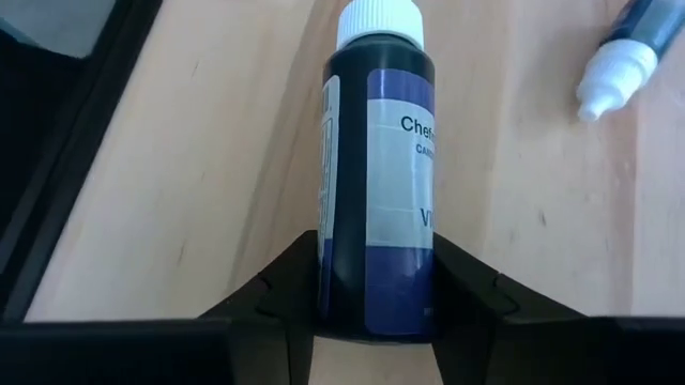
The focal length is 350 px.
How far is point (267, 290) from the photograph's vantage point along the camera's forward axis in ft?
0.221

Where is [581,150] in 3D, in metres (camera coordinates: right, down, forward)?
(0.078, -0.013, 0.112)

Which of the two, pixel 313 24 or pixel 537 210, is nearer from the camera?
pixel 537 210

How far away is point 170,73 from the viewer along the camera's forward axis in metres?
0.129

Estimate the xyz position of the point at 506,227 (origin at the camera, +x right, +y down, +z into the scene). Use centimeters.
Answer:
(5.1, 1.1, 10.7)

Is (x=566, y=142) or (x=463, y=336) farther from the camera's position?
(x=566, y=142)

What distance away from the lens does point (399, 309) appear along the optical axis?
0.230ft

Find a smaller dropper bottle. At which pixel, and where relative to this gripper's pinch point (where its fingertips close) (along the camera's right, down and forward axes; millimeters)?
(620, 64), offset (74, -56, -5)

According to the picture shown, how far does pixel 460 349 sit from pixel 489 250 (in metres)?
0.041

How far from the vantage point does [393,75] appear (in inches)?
3.26

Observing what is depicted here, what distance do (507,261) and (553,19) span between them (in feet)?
0.292

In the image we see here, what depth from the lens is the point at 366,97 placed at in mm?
82

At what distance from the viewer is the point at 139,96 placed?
0.128 meters

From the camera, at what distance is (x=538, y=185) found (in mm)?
110

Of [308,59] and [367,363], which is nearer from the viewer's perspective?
[367,363]

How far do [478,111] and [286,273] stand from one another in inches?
3.33

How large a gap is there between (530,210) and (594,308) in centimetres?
3.3

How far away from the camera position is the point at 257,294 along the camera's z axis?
6.6 cm

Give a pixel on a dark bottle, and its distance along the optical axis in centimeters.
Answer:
(377, 183), 7.6 centimeters
